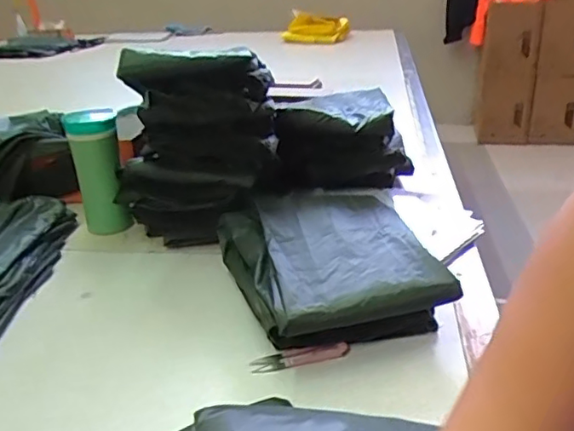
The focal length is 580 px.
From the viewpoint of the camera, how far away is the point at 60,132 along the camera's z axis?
1006 mm

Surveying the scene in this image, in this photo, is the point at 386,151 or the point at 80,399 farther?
the point at 386,151

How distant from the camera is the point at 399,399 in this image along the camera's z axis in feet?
1.856

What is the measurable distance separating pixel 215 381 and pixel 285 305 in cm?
10.6

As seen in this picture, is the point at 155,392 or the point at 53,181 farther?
the point at 53,181

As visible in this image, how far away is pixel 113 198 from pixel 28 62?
5.264 ft

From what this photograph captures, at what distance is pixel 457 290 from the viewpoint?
2.114 ft

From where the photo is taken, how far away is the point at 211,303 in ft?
2.356

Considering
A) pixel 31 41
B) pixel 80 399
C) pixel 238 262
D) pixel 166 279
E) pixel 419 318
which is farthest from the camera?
pixel 31 41

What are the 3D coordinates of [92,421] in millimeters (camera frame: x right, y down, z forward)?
(-185, 196, 556)

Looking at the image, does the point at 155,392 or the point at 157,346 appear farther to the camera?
the point at 157,346

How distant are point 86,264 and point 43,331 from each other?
16.5 cm

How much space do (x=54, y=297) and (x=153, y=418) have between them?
0.254 metres

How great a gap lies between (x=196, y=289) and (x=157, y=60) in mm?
297

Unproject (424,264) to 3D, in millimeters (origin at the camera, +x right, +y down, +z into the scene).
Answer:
(157, 56, 666)

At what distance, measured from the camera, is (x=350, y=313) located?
60.7 cm

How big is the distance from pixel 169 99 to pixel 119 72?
7.3cm

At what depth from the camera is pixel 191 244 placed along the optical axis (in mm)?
852

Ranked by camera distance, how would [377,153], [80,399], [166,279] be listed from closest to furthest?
1. [80,399]
2. [166,279]
3. [377,153]

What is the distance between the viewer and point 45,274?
0.791 meters

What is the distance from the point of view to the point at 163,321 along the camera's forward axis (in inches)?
27.44

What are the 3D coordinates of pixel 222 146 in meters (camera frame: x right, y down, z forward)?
(-0.089, -0.095, 0.806)

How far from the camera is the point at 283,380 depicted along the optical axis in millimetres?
591
